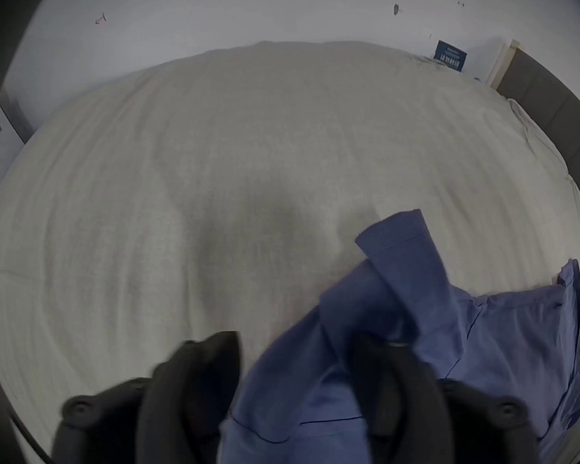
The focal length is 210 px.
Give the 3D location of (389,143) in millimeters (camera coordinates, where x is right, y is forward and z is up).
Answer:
(115, 217, 104)

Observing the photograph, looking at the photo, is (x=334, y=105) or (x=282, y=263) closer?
(x=282, y=263)

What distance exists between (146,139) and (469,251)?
391 millimetres

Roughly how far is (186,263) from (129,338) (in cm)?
7.6

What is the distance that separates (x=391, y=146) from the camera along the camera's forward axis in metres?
0.21

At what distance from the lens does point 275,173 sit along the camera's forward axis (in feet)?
0.61

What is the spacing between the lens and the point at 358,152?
0.675ft

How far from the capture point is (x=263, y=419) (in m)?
0.10

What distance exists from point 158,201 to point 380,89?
37.0 centimetres

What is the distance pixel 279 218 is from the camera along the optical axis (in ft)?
0.54

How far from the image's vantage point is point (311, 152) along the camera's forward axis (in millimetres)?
202

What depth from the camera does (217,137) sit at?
21.4 cm

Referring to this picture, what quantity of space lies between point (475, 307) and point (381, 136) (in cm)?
20.8

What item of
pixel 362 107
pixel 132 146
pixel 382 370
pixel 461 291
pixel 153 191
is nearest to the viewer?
pixel 382 370

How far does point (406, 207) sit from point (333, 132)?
0.12 m

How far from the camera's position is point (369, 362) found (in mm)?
80

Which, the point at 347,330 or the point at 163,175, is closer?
the point at 347,330

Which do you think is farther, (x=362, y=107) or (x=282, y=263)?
(x=362, y=107)

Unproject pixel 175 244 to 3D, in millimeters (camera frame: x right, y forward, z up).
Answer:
(-90, 153, -9)

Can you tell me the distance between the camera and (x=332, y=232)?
161 millimetres

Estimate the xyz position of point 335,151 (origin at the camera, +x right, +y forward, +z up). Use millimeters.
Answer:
(46, 204, 83)

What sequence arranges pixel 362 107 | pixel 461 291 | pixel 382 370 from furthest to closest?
pixel 362 107 → pixel 461 291 → pixel 382 370

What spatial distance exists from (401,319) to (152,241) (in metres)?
0.19
